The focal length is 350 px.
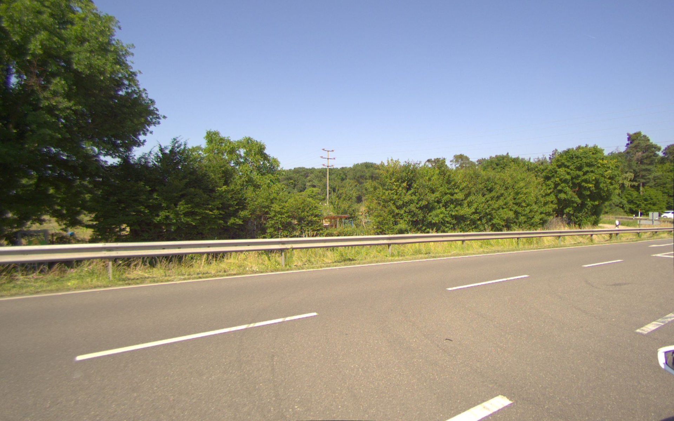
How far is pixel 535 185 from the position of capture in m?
36.2

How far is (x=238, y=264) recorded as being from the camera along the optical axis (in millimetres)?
10675

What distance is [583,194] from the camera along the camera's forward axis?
39.1 metres

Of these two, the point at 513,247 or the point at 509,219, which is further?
the point at 509,219

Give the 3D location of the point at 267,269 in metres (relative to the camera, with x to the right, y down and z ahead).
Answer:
(-1.75, 1.33, 8.39)

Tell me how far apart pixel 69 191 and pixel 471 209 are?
27.6 m

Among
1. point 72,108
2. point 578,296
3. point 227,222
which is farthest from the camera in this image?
point 227,222

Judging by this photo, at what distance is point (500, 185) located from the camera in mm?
32002

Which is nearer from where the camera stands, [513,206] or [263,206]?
[263,206]

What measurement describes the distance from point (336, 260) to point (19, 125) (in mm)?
14115

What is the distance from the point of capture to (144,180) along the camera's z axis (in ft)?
52.1

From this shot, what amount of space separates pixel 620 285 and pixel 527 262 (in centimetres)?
315

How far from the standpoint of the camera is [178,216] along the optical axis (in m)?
15.8

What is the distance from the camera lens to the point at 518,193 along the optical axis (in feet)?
103

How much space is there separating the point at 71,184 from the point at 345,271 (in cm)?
2065

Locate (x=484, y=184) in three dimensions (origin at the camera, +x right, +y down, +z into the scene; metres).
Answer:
(12.74, -2.39, 30.29)

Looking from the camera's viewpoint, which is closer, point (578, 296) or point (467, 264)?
point (578, 296)

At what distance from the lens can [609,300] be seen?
599cm

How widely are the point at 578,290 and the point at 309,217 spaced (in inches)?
634

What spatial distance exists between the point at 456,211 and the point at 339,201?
13.5 meters

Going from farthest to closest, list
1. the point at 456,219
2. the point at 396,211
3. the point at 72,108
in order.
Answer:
the point at 456,219
the point at 396,211
the point at 72,108

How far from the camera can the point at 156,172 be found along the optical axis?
52.3 feet

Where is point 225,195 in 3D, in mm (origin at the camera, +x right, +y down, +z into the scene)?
(-5776, -869, 17443)
